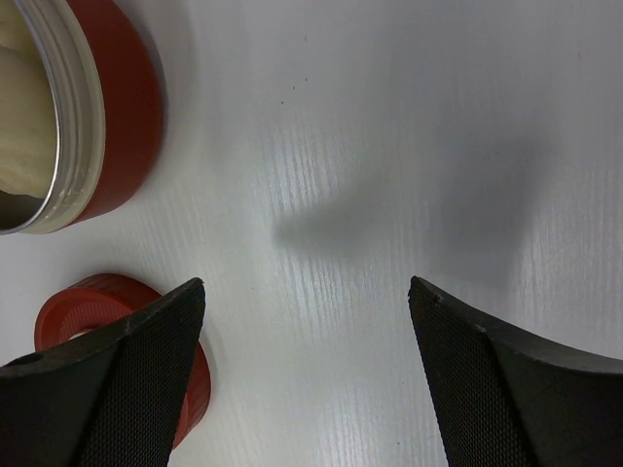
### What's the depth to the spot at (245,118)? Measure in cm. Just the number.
17

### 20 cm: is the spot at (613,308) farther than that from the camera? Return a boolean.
False

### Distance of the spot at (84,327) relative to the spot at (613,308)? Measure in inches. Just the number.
10

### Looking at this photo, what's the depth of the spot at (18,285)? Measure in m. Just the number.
0.26

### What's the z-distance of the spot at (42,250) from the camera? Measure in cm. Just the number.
24

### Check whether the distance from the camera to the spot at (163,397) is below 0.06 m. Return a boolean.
False

